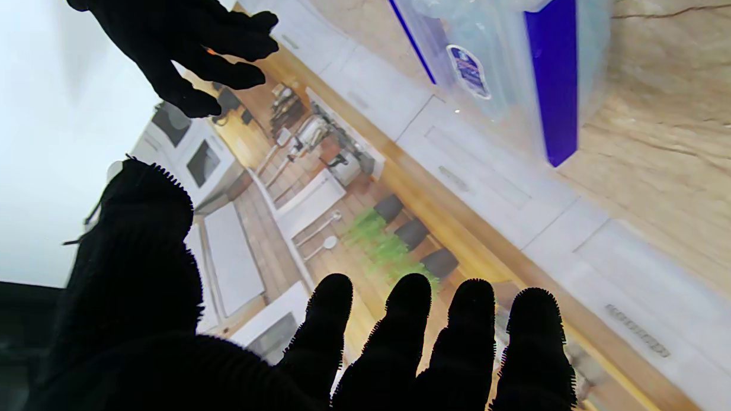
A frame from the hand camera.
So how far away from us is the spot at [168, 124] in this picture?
The estimated depth of the spot at [168, 124] from the camera is 114.3 cm.
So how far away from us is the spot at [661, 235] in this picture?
The estimated depth of the spot at [661, 235] from the camera is 37.7 cm.
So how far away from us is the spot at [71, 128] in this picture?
The estimated depth of the spot at [71, 128] from the camera is 114.8 cm.
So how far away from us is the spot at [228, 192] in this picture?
The estimated depth of the spot at [228, 192] from the camera is 94.5 cm.
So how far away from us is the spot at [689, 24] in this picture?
The estimated depth of the spot at [689, 24] from the camera is 17.8 cm.
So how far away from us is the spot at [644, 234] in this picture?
The estimated depth of the spot at [644, 234] from the camera is 40.6 cm.
